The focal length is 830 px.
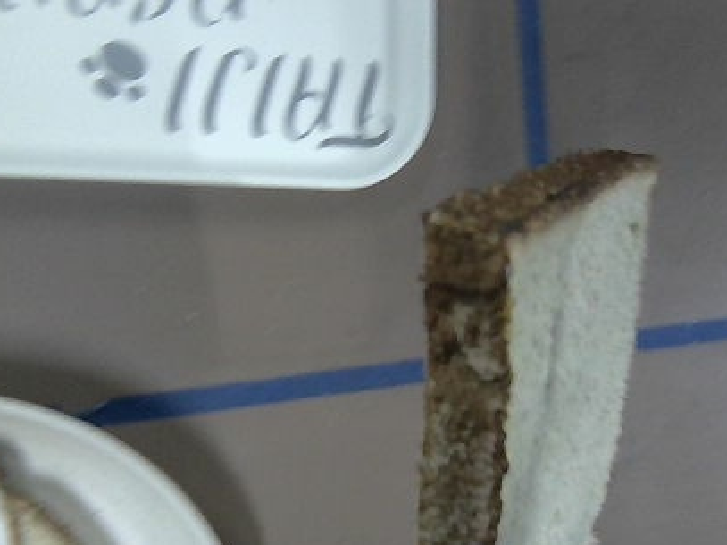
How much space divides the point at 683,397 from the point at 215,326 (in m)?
0.203

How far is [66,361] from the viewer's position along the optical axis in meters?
0.291

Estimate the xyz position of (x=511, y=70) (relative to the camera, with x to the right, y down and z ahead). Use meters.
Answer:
(0.058, -0.078, 0.325)

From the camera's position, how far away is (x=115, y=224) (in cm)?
29.2

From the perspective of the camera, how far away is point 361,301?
0.316m

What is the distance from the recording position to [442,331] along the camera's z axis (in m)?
0.134

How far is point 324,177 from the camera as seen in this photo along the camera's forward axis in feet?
1.000

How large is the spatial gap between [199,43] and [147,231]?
0.067 metres

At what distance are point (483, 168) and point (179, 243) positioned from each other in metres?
0.118

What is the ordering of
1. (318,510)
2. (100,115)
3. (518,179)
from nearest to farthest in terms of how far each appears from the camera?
(518,179), (100,115), (318,510)

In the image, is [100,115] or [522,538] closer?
[522,538]

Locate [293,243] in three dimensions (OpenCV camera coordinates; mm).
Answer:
(-25, -10, 308)

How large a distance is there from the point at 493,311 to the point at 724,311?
265 millimetres

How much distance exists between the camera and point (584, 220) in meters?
0.155

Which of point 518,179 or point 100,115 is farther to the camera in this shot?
point 100,115

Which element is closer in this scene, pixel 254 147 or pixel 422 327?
pixel 254 147

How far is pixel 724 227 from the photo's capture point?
35.4cm

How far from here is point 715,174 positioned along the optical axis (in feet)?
1.152

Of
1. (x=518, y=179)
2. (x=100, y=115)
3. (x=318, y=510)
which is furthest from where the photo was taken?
(x=318, y=510)

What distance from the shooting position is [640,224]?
7.55 inches

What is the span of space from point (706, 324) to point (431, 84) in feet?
0.529

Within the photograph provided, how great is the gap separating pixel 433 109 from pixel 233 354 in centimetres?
11.8

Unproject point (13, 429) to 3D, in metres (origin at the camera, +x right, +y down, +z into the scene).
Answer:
(-0.112, 0.051, 0.271)
